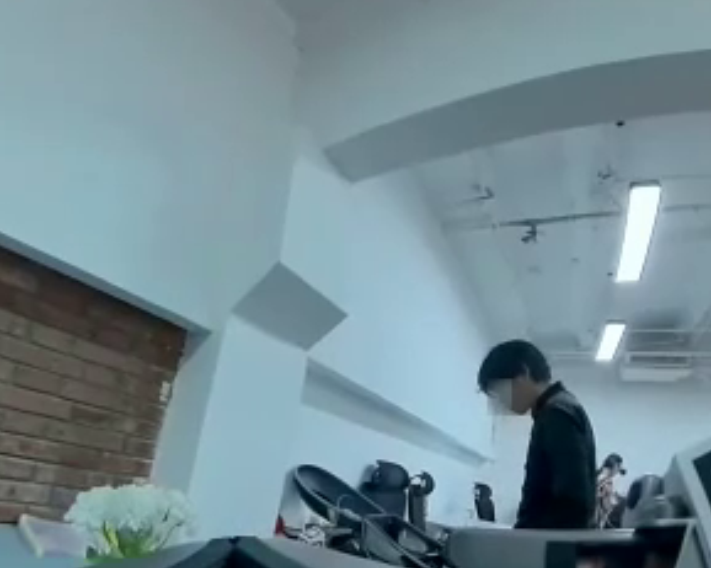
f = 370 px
<question>What's the camera depth reading for the spot at 198,306?</question>
<answer>100.7 cm</answer>
<question>What is the distance between the camera and the white flowers at 134,517?</question>
<answer>31.9 cm</answer>
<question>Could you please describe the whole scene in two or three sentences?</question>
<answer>This is an indoor space that looks like an office, with pale walls, an arched beam and a high ceiling. A person with dark hair and a dark top stands looking down, with another person partly visible farther back. White flowers, black chairs and some desk-like surfaces appear along the lower part of the view.</answer>
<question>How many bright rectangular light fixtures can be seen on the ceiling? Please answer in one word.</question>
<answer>Two</answer>
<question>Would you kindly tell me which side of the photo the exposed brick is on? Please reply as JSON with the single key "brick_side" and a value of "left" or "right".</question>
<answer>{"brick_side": "left"}</answer>
